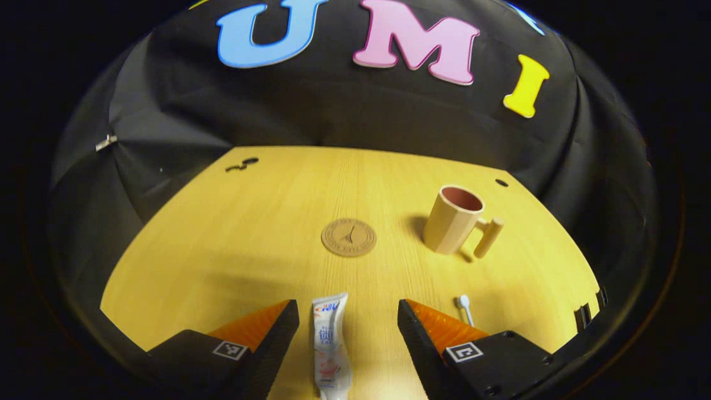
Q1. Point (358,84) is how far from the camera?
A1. ~0.475 m.

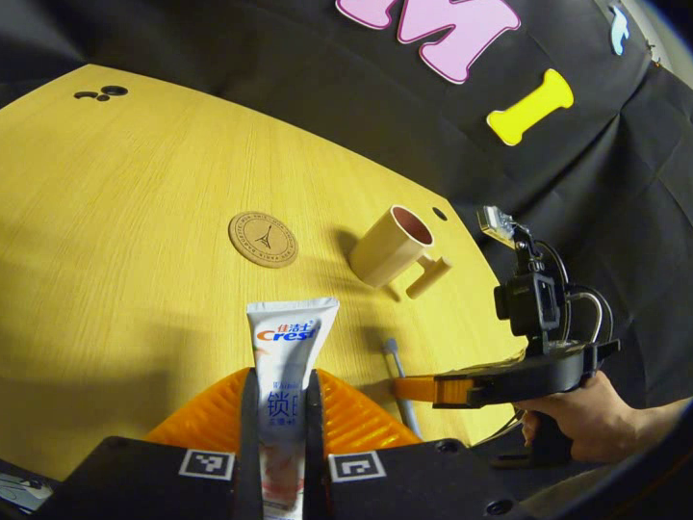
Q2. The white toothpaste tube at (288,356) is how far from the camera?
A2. ~0.125 m.

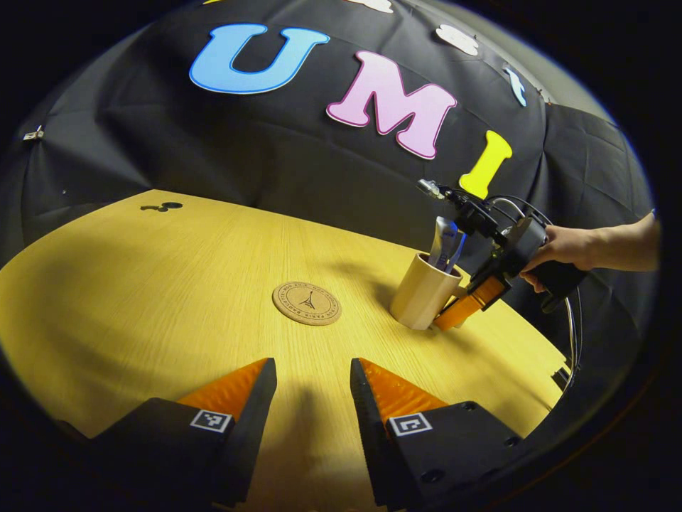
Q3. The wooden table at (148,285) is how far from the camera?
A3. ~0.184 m.

